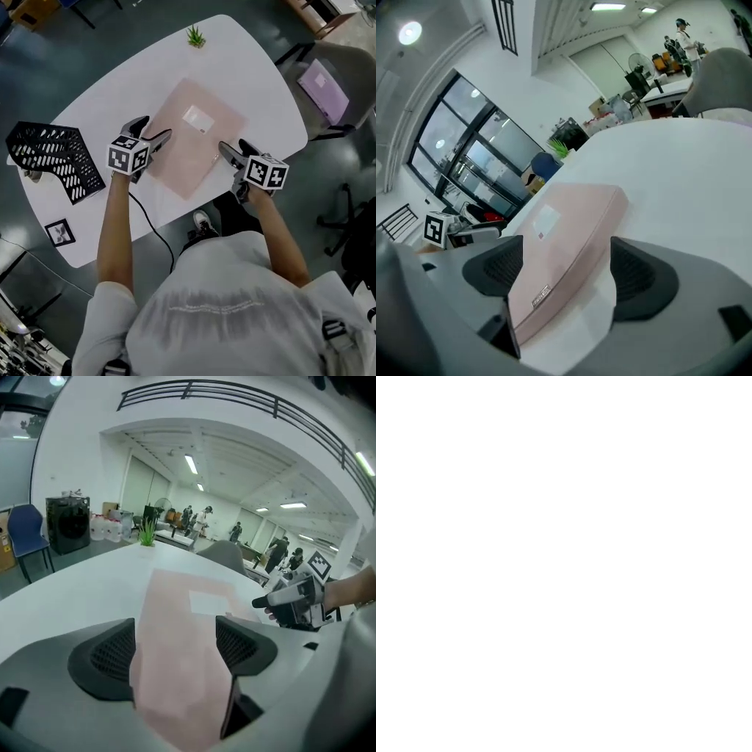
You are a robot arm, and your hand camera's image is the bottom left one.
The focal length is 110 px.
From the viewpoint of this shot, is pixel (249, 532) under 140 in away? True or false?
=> false
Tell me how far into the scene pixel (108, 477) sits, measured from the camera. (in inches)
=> 76.3 in
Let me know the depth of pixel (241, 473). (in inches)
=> 103.8 in
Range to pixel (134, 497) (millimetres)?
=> 3319 mm
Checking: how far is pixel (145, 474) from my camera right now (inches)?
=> 127.4 in
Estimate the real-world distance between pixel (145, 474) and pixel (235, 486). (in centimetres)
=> 352.1 cm
